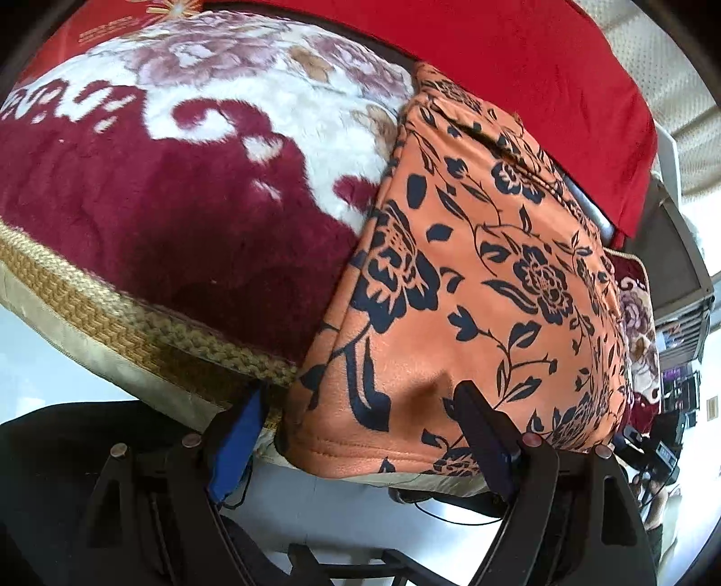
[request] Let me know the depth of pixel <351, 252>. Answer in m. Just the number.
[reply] 0.137
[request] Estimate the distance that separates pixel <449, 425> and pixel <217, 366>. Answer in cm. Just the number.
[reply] 11.6
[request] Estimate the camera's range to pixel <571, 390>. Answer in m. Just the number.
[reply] 0.172
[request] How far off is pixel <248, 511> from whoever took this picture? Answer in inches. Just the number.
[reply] 18.9
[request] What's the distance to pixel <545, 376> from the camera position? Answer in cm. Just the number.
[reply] 16.4
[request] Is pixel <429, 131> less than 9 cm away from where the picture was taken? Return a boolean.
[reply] False
